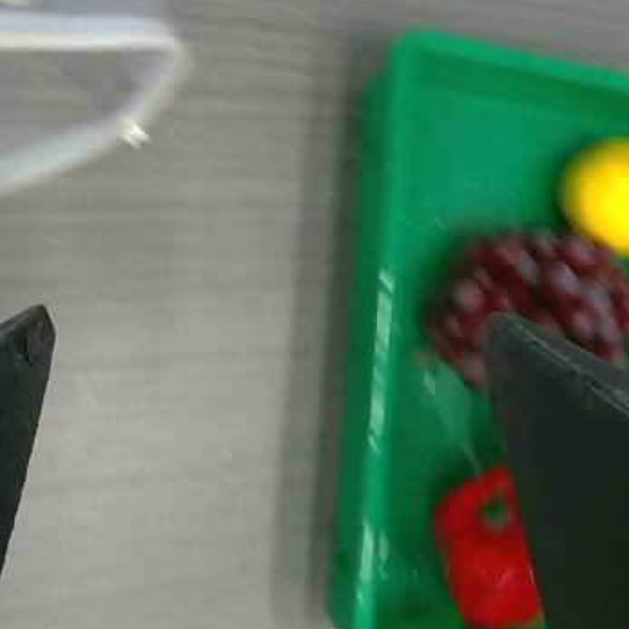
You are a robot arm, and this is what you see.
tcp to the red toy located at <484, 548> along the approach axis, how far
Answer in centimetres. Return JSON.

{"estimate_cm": 4}

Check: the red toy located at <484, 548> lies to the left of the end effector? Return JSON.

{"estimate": false}

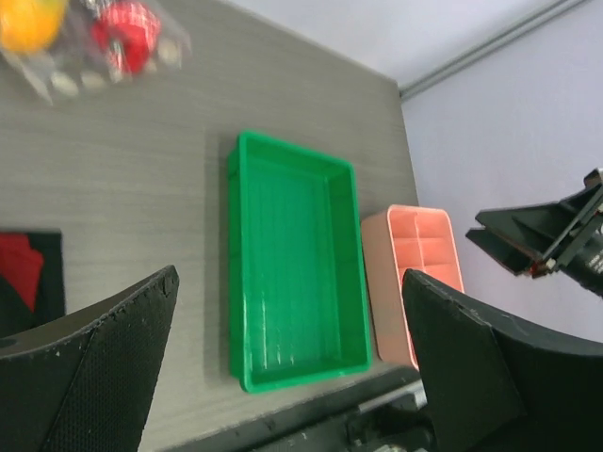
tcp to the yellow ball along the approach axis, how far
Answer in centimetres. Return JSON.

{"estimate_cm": 33}

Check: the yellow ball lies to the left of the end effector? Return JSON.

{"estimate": true}

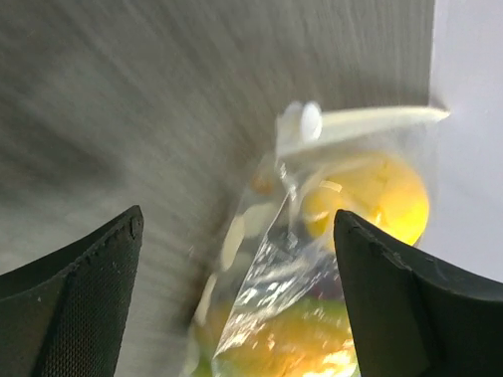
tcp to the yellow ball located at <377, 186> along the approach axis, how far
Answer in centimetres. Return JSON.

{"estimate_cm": 5}

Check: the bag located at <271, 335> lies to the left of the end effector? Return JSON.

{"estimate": false}

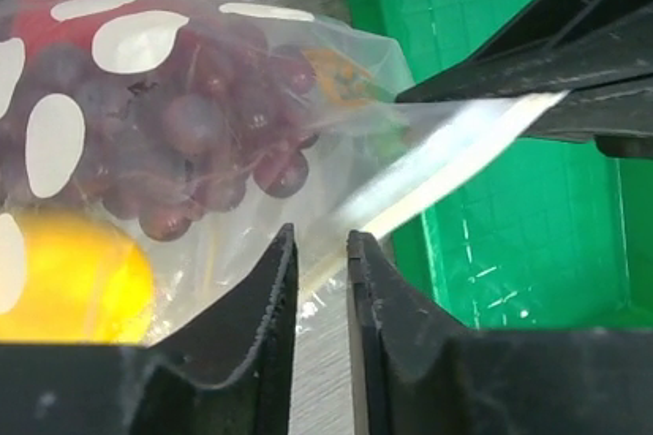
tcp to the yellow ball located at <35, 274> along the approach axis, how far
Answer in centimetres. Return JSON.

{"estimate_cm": 2}

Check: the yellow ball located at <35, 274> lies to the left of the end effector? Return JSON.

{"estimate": true}

